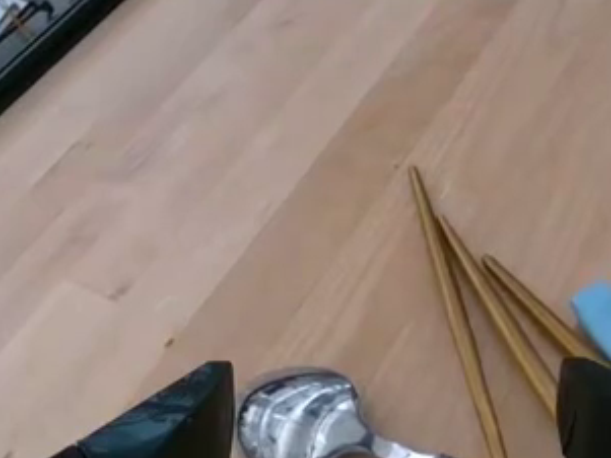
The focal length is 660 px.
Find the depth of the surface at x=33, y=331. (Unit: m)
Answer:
About 0.325 metres
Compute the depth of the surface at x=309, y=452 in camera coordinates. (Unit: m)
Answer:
About 0.210 metres
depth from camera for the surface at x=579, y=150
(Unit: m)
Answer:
About 0.272 metres
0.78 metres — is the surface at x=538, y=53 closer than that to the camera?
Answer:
Yes
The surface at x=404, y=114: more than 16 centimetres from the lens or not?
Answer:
Yes
